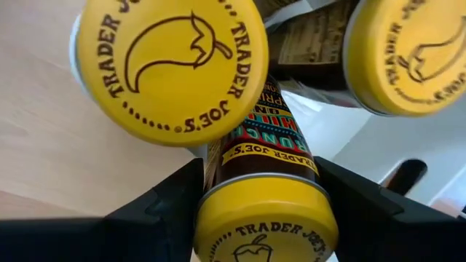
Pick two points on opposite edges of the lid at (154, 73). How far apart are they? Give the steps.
True span ≈ 4.6 cm
Edge pixels: (81, 73), (266, 73)
Span in pixels = 266 − 81 = 185 px
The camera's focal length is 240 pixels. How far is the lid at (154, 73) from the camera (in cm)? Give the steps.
Depth = focal length × true span ÷ span in pixels = 240 × 4.6 ÷ 185 = 6.0 cm
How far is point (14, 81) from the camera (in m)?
0.15
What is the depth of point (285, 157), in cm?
7.9
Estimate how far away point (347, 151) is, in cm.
20.0
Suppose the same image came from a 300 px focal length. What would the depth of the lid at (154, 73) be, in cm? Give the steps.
Depth = focal length × true span ÷ span in pixels = 300 × 4.6 ÷ 185 = 7.5 cm
